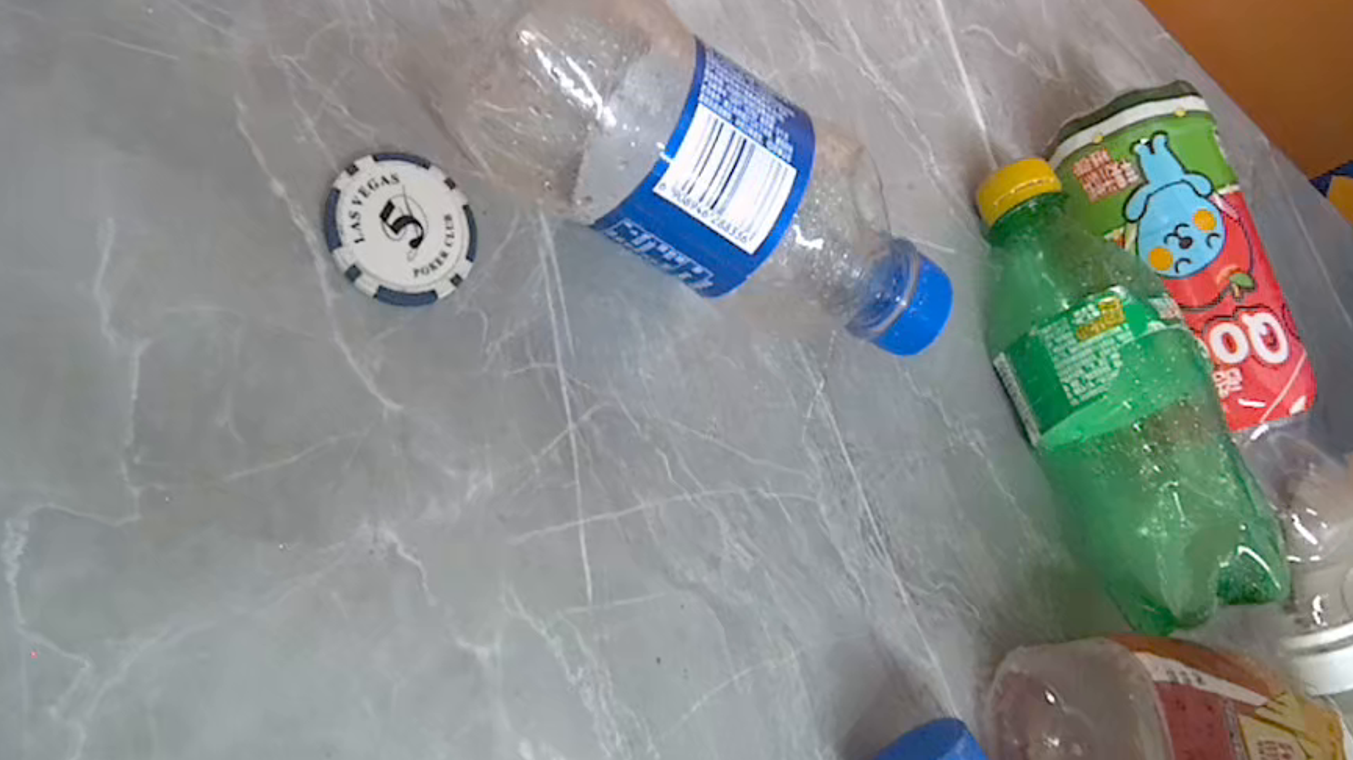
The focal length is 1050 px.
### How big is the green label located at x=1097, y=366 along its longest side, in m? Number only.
0.059

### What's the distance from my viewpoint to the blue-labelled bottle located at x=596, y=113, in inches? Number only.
10.1

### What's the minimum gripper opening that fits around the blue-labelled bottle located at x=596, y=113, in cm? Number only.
5.3

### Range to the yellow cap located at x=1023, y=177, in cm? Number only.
38.8

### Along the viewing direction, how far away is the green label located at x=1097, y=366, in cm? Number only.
34.2

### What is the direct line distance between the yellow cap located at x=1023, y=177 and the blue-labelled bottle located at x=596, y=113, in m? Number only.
0.198

